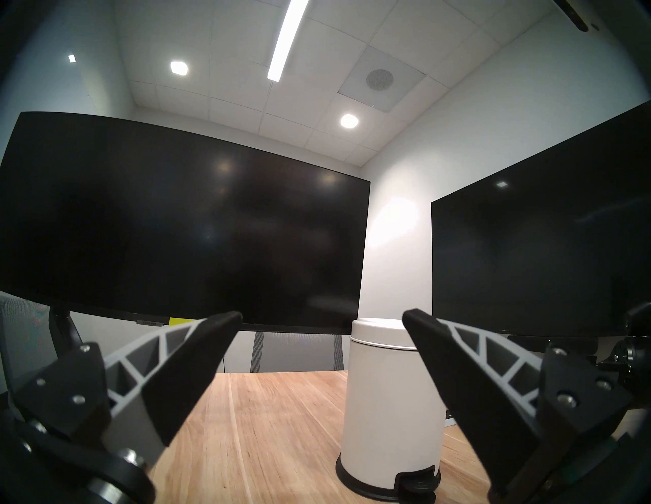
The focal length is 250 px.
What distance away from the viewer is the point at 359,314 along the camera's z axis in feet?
9.185

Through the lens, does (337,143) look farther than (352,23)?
Yes

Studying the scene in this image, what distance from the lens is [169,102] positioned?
2580 mm

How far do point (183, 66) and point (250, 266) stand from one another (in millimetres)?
2761

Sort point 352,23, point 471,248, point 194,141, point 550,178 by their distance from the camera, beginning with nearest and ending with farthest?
point 194,141, point 550,178, point 471,248, point 352,23

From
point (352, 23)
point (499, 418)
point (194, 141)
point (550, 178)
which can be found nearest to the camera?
point (499, 418)

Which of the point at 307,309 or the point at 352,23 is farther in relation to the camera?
the point at 352,23

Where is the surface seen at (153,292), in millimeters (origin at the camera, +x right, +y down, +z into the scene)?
(-295, 73, 399)

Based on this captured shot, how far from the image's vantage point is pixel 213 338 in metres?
0.084

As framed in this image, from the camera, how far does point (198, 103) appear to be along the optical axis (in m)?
2.588

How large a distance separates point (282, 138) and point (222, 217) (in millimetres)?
3009

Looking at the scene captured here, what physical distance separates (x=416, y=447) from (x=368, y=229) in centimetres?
274.5

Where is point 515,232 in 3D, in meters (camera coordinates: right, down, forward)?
(1.051, -0.102, 1.244)

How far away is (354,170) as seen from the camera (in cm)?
354.5

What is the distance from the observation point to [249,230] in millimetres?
470

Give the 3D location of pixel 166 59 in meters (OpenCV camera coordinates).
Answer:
(-1.533, -1.858, 1.981)

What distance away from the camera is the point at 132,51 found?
71.83 inches

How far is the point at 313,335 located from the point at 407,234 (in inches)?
56.87

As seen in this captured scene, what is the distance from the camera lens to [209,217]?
0.443m

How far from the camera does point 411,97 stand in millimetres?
2253

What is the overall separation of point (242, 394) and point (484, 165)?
6.335 ft

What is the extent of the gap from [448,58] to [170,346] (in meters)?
2.569

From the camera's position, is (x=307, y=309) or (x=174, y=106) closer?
(x=307, y=309)
